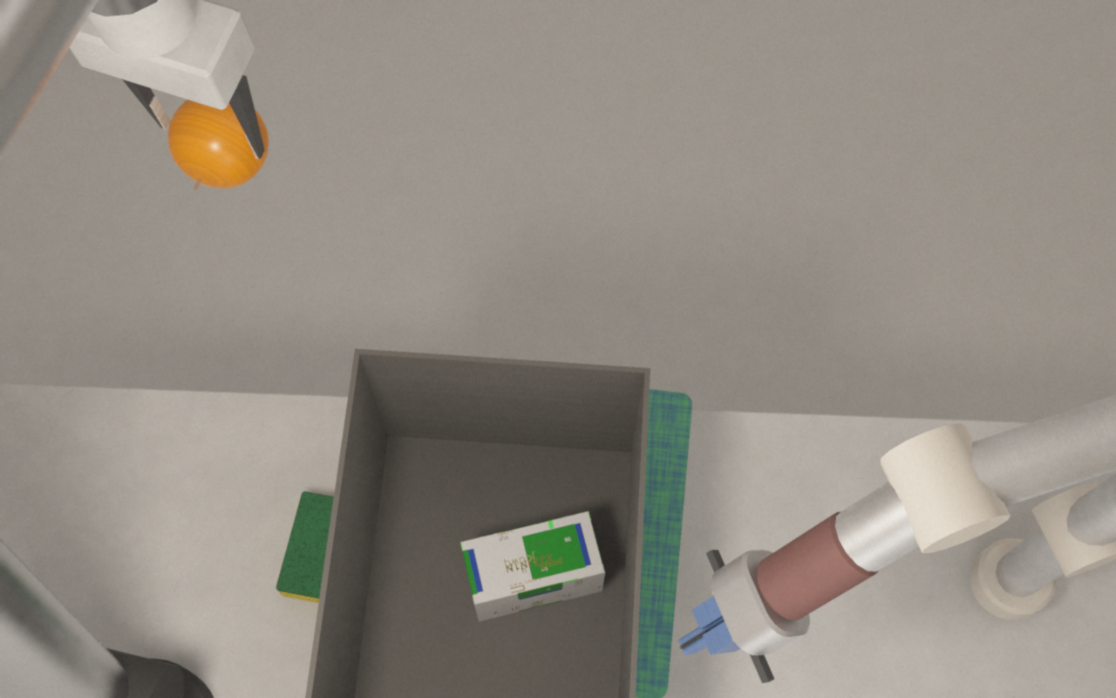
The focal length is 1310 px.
The box @ column 534, row 565 — depth? Answer in m. No need to be exact. Answer in a sentence.
The distance between the lens and the box @ column 534, row 565 is 1.2 meters.

Quick one: depth of the spot at pixel column 575, row 638? Answer in m. No need to be exact. Answer in a sentence.
The spot at pixel column 575, row 638 sits 1.3 meters from the camera.

What's the distance from my viewpoint to the spot at pixel column 758, row 127? Answer in m. No need to be exact. Answer in a sentence.
The camera's distance to the spot at pixel column 758, row 127 comes out to 2.3 meters.

distance camera the spot at pixel column 283, row 591
Answer in m. No need to be exact. Answer in a sentence.
The range from the camera to the spot at pixel column 283, row 591 is 1.3 meters.

Which has more distance from the camera: the spot at pixel column 540, row 597 or the spot at pixel column 110, row 685? Answer in a sentence.
Checking the spot at pixel column 110, row 685 against the spot at pixel column 540, row 597, the farther from the camera turns out to be the spot at pixel column 540, row 597.

I want to know how far the spot at pixel column 496, row 353 is from the camera. Answer in m. No need to be exact. Answer in a sentence.
The spot at pixel column 496, row 353 is at a depth of 2.1 meters.

How far does the camera sit from the spot at pixel column 801, row 205? Answer in m. No need to be exact. Answer in a sentence.
The camera sees the spot at pixel column 801, row 205 at a depth of 2.2 meters.

